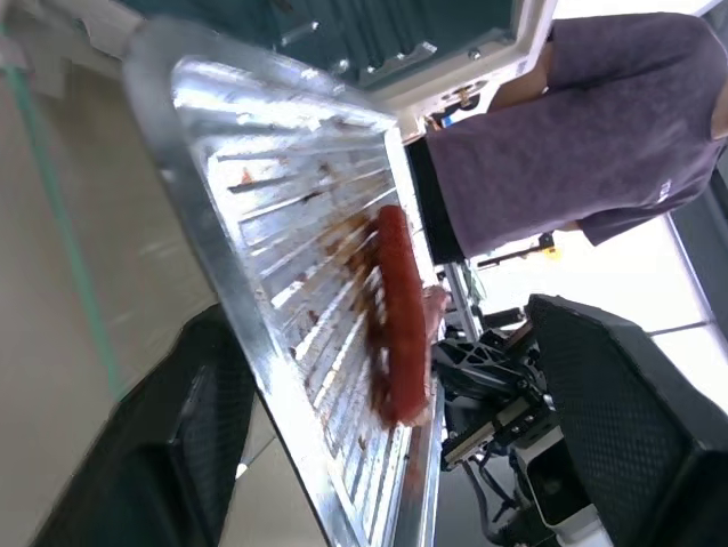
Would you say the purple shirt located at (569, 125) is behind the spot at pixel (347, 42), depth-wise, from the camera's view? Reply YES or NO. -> YES
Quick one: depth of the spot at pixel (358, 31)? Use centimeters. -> around 35.6 centimeters
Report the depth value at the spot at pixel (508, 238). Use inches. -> around 37.3 inches
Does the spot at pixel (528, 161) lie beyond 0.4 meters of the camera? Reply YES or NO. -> YES
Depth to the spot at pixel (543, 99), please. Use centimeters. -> around 89.4 centimeters
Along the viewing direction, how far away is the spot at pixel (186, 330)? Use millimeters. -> around 78 millimeters
